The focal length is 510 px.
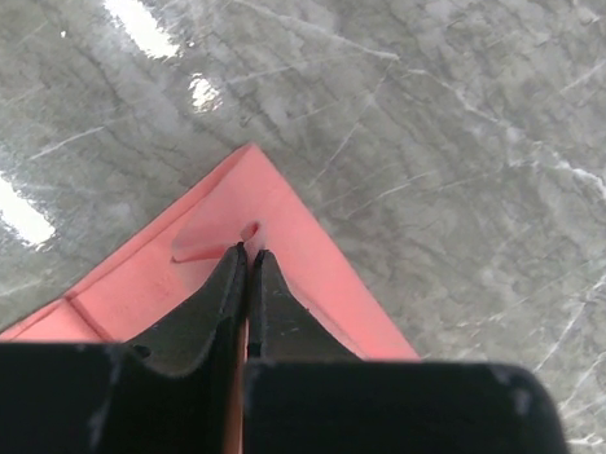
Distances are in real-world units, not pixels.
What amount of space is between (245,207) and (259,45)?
6.9 cm

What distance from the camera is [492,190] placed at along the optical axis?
0.254 metres

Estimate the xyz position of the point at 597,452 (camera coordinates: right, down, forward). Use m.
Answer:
(0.179, 0.137, 0.324)

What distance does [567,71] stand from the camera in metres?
0.248

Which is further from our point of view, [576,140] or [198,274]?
[576,140]

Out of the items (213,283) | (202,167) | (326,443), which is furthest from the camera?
(202,167)

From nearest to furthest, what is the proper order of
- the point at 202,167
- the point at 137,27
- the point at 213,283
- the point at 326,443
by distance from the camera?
the point at 326,443
the point at 213,283
the point at 137,27
the point at 202,167

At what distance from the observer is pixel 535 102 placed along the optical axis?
0.248 metres

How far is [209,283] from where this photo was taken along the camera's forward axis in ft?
0.373

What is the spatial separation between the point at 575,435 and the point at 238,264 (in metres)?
0.285

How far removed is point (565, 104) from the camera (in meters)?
0.253

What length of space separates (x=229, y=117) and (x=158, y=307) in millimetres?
89

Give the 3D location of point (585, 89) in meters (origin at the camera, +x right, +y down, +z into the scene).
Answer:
(0.140, -0.068, 0.254)

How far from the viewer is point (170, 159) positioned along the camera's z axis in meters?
0.207

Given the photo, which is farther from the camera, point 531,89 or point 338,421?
point 531,89

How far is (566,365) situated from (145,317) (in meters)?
0.235

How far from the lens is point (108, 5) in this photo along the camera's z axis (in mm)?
185

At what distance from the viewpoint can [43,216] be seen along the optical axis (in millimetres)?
200

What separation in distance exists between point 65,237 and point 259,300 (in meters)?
0.135

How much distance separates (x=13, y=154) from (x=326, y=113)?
129 millimetres

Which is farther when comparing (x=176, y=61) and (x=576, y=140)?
(x=576, y=140)

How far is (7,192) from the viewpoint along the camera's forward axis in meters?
0.193

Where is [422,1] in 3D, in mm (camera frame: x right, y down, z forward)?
(52, -99, 219)
